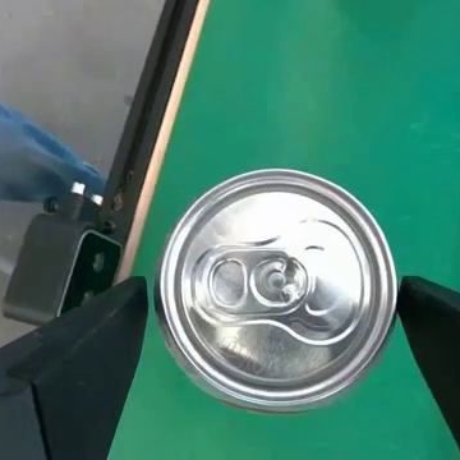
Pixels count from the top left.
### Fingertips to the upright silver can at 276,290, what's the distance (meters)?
roughly 0.012 meters

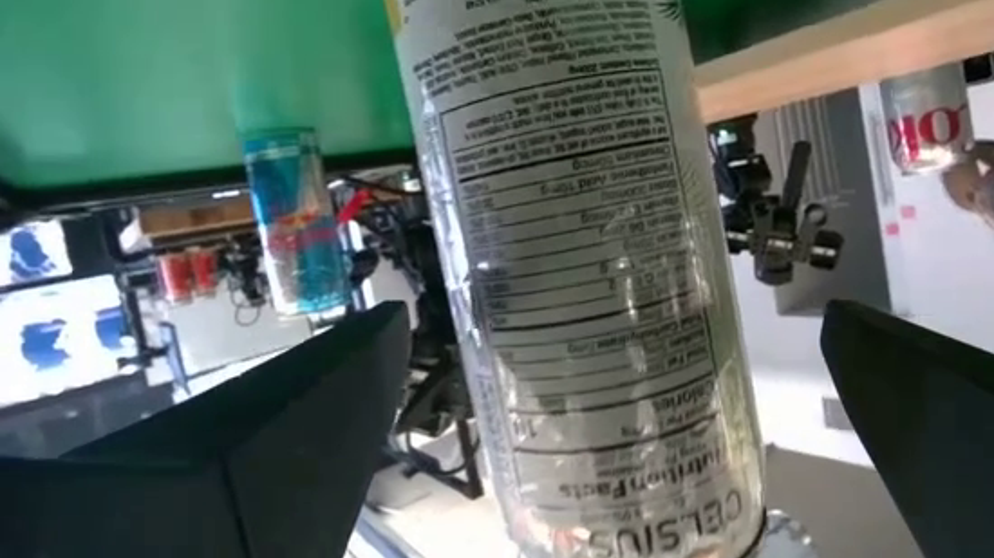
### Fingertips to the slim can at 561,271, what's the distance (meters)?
roughly 0.021 meters

